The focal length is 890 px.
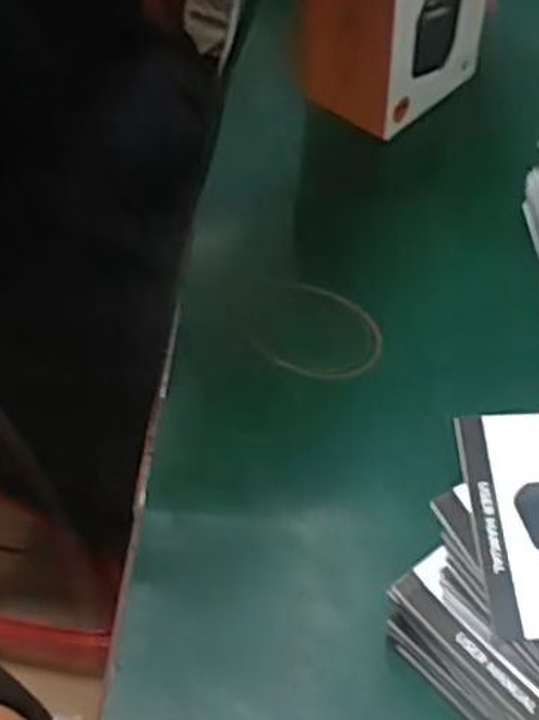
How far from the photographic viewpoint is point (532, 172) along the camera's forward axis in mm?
525

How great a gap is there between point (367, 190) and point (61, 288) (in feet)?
0.761

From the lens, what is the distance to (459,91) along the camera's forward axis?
61.8cm

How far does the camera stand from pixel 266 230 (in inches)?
24.01

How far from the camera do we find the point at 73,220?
28.14 inches

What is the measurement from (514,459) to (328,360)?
5.23 inches

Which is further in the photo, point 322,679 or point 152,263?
point 152,263

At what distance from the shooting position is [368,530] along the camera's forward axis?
420 mm

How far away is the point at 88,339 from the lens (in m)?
0.674

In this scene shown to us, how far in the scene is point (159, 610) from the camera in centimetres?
37.9

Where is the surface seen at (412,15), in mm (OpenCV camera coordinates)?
(82, -185, 542)

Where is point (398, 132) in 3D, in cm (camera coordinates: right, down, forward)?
(8.3, -13.6, 59.3)

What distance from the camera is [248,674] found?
36.6 cm

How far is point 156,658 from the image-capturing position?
37.2 centimetres

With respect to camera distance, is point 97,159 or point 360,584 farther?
point 97,159

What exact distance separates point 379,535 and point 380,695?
0.279 feet

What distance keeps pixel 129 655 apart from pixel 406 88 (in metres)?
0.378

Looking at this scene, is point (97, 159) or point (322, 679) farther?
point (97, 159)

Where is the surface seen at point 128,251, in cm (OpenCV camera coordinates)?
(-10.2, -7.4, 71.7)

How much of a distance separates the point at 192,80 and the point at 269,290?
0.927 ft

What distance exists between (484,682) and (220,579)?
12.7 centimetres
